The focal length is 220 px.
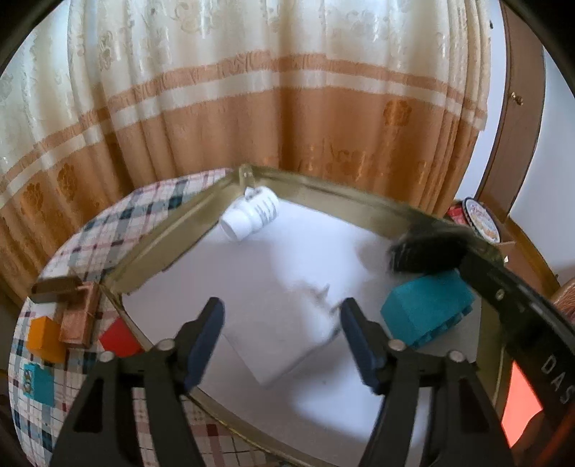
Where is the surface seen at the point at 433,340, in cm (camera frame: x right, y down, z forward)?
(11.5, 7.1, 12.5)

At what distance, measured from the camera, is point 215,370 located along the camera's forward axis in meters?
0.130

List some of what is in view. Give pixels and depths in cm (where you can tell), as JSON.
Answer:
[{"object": "teal block", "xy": [428, 309], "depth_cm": 11.4}, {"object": "plaid tablecloth", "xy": [144, 208], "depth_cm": 26.8}, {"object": "orange block", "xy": [43, 334]}, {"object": "white bottle", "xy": [252, 216], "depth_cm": 19.4}, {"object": "gold-rimmed tin tray", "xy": [173, 237], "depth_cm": 18.9}, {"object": "white plug adapter", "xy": [288, 341], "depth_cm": 12.2}]

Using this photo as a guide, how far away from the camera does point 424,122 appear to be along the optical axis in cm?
38.1

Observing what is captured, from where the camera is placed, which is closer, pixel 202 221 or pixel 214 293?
pixel 214 293

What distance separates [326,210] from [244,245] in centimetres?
9.2

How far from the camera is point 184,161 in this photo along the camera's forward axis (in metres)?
0.333

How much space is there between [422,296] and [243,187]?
0.213 metres

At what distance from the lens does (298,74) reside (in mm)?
285

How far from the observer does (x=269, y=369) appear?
4.52 inches

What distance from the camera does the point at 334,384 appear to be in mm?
119

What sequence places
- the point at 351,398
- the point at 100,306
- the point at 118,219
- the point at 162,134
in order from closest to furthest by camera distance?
1. the point at 351,398
2. the point at 100,306
3. the point at 118,219
4. the point at 162,134

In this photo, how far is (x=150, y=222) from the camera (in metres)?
0.253

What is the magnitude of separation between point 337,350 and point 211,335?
89 mm

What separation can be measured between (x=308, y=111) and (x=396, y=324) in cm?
35.4

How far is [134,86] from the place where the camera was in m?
0.224

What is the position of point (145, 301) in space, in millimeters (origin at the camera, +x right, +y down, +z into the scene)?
(-122, 50, 166)

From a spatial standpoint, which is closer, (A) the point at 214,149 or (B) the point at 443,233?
(B) the point at 443,233
